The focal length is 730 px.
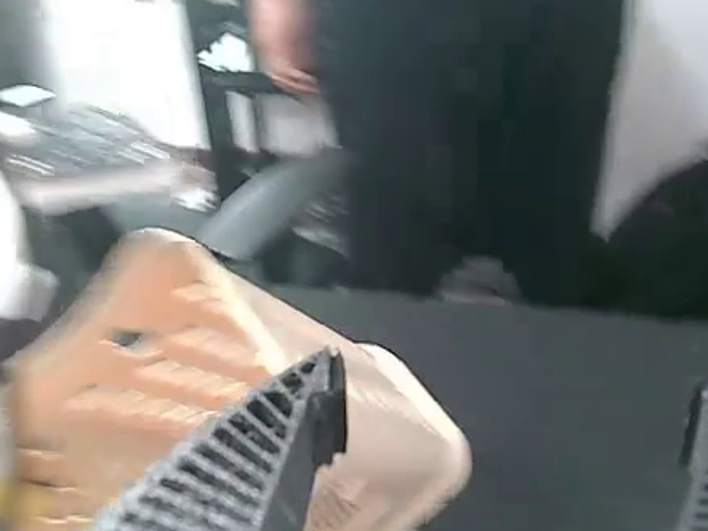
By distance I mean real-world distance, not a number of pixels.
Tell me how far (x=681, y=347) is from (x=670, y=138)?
753 mm

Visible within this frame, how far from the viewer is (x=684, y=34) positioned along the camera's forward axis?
1016 millimetres

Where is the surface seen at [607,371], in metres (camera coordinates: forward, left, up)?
(0.432, -0.152, -0.064)

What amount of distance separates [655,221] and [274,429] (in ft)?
3.264

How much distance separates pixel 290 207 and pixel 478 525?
15.64 inches

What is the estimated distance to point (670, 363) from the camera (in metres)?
0.434

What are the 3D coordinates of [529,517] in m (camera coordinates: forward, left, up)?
(0.354, -0.085, -0.122)

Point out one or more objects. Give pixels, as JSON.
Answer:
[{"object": "basket", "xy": [210, 394]}]

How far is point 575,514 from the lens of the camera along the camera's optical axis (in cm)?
35.4

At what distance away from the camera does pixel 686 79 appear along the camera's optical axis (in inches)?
41.23

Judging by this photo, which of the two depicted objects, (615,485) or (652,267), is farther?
(652,267)

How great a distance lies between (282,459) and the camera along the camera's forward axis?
0.336ft

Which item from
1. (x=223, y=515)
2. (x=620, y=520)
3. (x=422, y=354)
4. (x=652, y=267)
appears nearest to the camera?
(x=223, y=515)

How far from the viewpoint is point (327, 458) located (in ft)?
0.419

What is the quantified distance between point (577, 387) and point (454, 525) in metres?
0.119

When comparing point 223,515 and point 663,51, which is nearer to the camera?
point 223,515

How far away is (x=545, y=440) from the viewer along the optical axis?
392 mm

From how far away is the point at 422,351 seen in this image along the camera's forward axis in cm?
45.7
